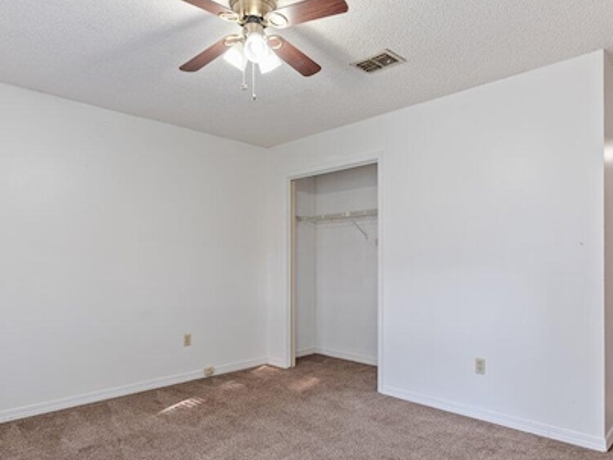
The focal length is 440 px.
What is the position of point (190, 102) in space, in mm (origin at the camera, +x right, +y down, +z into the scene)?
(-937, -1033, 3730)

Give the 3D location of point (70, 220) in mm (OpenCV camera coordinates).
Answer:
(-1904, -68, 3686)

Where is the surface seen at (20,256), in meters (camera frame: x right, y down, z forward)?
(-2.15, 0.21, 3.43)

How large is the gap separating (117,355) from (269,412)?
1.49 m

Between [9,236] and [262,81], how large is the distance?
2202 millimetres

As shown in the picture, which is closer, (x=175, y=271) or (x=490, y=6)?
(x=490, y=6)

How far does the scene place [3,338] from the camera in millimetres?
3308

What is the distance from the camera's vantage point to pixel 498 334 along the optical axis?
10.1ft

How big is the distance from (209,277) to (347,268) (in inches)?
66.1

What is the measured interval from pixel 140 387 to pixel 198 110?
2.52 metres

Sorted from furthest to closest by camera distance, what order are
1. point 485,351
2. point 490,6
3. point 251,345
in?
point 251,345 > point 485,351 > point 490,6

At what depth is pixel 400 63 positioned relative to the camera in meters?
2.92

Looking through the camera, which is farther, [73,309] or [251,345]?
[251,345]

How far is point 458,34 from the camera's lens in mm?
2543

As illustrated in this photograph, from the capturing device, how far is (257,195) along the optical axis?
5054 mm

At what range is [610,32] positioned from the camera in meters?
2.46

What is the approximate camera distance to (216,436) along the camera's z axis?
290 cm

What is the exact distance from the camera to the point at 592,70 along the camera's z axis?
271 centimetres

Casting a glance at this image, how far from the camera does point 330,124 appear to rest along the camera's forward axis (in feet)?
13.9

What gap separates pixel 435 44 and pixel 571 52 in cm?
88

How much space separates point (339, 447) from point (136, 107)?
3.16m

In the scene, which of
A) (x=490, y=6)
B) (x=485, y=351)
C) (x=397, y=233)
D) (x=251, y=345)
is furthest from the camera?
(x=251, y=345)

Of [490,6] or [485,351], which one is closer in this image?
[490,6]
